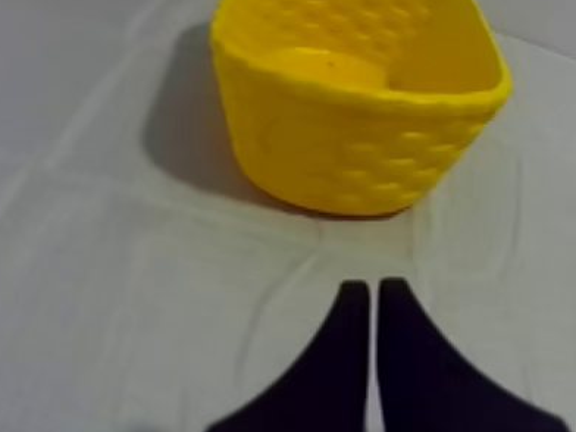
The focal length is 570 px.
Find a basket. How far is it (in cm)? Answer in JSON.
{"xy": [373, 106], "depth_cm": 30.7}
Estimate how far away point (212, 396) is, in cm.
27.1
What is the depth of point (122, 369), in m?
0.27
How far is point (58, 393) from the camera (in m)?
0.25
